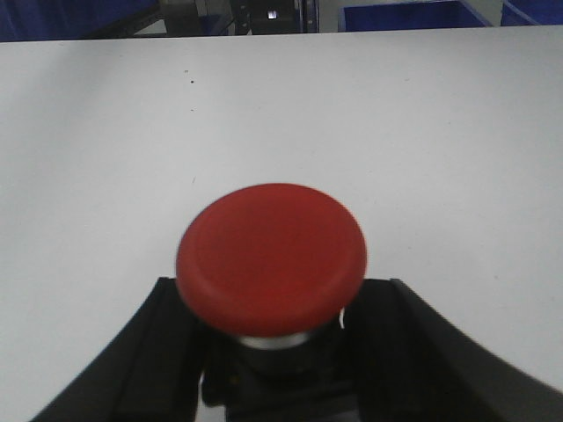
- the red button width estimate: 1.5 inches
